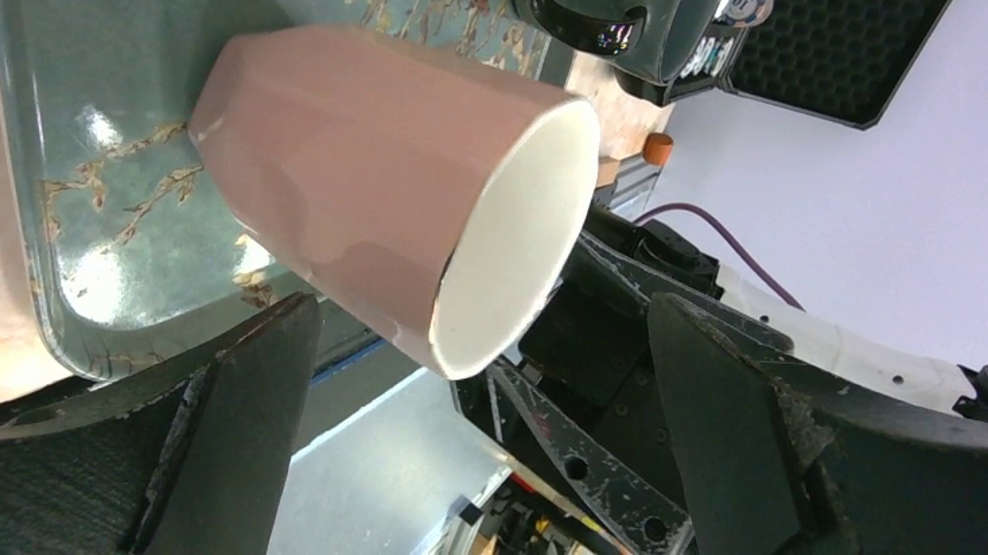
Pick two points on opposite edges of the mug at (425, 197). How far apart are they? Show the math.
Real size ≈ 12.2 cm
Endpoints: (202, 94), (564, 261)
Size in pixels = sqrt((564 - 202)^2 + (261 - 94)^2) = 399 px
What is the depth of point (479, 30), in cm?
29.4
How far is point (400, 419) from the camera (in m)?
0.461
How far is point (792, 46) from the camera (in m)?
0.619
